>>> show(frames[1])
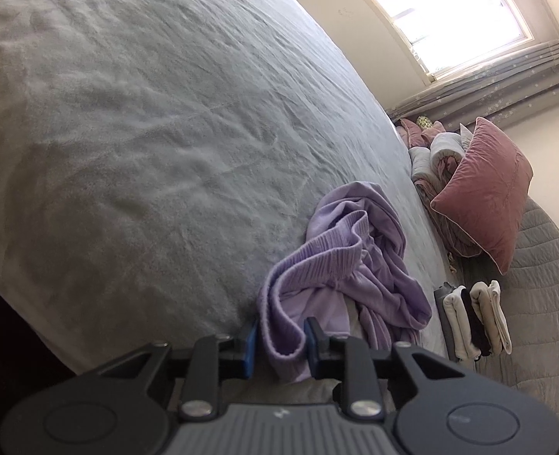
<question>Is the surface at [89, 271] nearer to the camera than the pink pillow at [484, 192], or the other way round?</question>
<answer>the surface at [89, 271]</answer>
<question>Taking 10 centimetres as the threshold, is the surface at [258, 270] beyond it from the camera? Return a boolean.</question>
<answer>true</answer>
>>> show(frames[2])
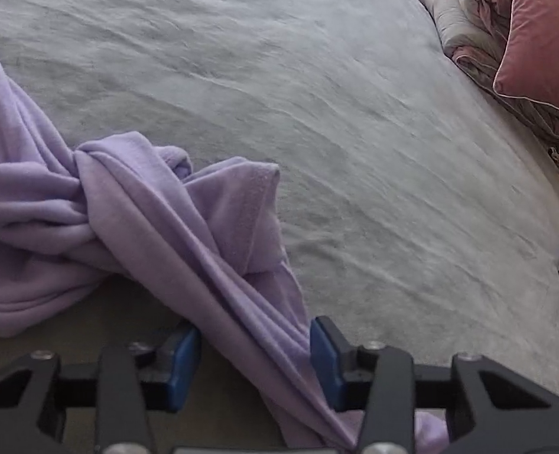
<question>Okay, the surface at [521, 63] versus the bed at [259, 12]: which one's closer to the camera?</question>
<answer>the bed at [259, 12]</answer>
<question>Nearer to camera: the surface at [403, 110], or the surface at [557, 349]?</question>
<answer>the surface at [557, 349]</answer>
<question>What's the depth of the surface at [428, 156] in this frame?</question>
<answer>approximately 45.6 centimetres</answer>
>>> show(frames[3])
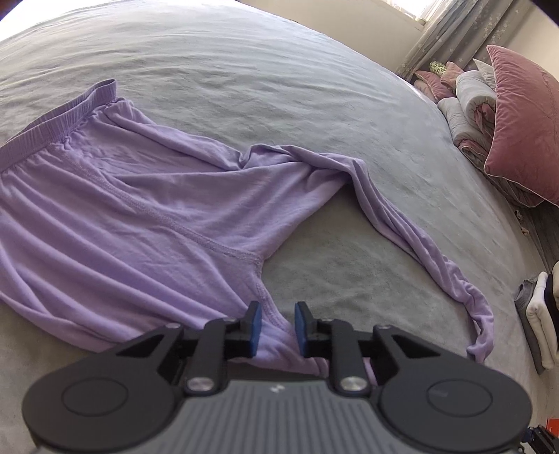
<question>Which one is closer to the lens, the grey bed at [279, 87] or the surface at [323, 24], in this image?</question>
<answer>the grey bed at [279, 87]</answer>
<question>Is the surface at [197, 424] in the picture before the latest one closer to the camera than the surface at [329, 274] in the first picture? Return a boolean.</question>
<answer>true</answer>
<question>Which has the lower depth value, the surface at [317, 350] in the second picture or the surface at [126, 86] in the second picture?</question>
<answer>the surface at [317, 350] in the second picture</answer>
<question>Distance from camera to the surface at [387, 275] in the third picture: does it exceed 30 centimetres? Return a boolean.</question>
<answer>false</answer>
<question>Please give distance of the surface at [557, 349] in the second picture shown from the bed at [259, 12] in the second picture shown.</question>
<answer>approximately 48.3 centimetres</answer>
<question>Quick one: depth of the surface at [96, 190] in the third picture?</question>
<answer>approximately 16.0 centimetres</answer>
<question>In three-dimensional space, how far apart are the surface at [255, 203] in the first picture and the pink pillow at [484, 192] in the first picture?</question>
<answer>approximately 103.8 centimetres</answer>
